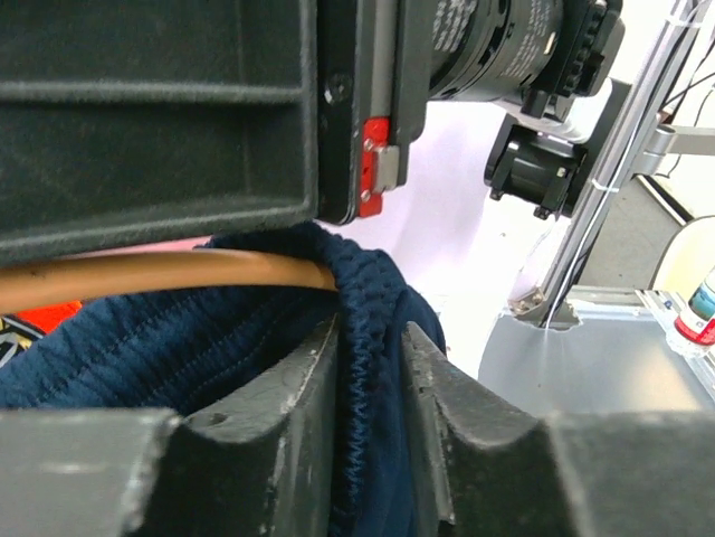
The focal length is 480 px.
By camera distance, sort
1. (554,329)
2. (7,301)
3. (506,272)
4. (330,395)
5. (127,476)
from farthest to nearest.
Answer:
(554,329), (506,272), (330,395), (7,301), (127,476)

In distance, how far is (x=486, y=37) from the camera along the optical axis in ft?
0.457

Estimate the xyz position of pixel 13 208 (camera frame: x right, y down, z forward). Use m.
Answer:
(-0.050, -0.009, 0.071)

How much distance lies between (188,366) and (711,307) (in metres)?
0.789

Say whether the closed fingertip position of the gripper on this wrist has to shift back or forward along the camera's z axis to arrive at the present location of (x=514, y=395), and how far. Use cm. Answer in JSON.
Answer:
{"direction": "forward", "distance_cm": 50.6}

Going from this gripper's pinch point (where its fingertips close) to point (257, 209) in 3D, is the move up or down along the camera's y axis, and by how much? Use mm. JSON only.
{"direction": "up", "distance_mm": 30}

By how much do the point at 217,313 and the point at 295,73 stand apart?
0.227 feet

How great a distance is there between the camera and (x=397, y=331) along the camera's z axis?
147mm

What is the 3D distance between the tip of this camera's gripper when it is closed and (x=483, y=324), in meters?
0.333

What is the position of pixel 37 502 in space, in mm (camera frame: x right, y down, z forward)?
(-20, 15, 30)

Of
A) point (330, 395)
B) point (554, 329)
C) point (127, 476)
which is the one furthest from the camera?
point (554, 329)

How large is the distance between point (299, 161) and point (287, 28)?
0.023m

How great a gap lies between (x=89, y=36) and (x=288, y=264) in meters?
0.063

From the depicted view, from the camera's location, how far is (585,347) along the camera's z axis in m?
0.744

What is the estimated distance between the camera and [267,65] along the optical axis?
0.090 meters

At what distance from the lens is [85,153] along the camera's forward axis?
0.250 feet

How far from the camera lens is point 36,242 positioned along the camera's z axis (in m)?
0.073

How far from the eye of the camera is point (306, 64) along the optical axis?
8.8cm

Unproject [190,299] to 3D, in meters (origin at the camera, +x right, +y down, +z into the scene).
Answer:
(-0.044, 0.008, 0.130)

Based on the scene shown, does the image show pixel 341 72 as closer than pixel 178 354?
Yes

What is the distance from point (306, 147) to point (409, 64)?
0.027 meters

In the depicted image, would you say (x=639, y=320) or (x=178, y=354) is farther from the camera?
(x=639, y=320)

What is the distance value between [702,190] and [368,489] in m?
3.184

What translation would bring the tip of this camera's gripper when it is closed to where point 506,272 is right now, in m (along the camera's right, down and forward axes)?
(0.137, -0.015, 0.301)

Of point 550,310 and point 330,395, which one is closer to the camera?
point 330,395

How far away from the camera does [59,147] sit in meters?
0.074

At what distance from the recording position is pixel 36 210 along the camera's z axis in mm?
74
